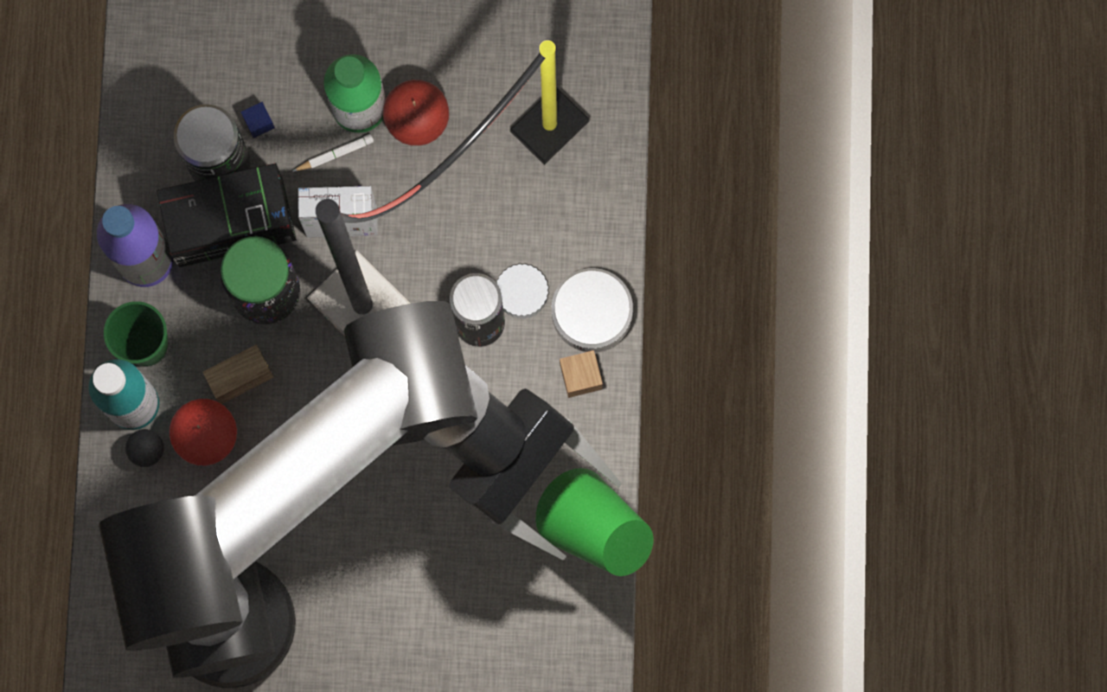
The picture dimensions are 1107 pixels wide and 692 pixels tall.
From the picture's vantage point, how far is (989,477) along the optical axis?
12.716 feet

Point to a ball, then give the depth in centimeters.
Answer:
(144, 448), 292.4 centimeters

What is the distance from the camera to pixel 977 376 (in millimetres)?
3901

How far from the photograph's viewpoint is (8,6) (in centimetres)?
400.5

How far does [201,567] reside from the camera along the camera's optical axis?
2398mm

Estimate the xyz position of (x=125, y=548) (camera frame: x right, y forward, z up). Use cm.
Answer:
(-36.3, 240.0, -17.2)

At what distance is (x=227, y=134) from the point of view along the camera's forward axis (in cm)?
289.8

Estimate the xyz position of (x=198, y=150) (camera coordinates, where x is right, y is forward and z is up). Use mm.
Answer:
(-363, 2895, 200)

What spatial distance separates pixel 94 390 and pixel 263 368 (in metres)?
0.186

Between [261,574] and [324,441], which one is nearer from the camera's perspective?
[324,441]

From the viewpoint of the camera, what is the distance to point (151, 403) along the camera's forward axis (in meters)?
2.924

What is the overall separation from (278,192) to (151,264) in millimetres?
151

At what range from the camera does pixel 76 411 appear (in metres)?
3.900

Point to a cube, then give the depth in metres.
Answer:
(580, 374), 2.938 metres

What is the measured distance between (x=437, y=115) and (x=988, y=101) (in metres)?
1.246

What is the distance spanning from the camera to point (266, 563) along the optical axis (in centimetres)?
294.1

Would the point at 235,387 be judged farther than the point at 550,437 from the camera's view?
Yes

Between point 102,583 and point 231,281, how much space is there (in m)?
0.348

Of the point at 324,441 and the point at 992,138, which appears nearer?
the point at 324,441
